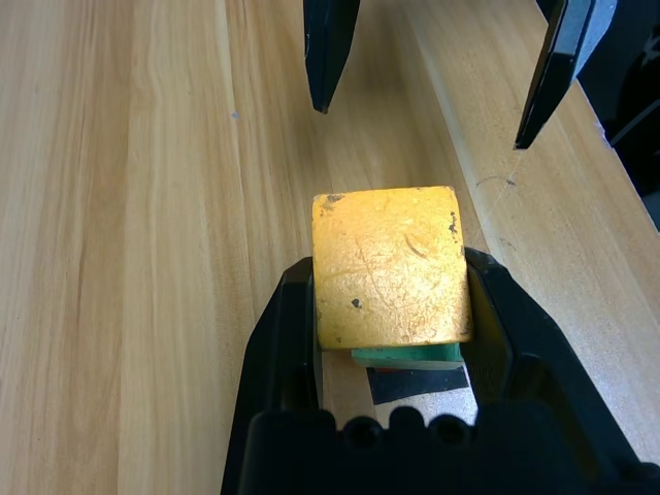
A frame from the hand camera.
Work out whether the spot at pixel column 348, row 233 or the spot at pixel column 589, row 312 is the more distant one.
spot at pixel column 589, row 312
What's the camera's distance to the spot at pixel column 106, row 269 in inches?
10.0
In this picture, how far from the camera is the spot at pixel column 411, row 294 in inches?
4.1
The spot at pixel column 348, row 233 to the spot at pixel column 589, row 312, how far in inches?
6.9
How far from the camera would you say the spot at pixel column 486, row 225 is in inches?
9.4
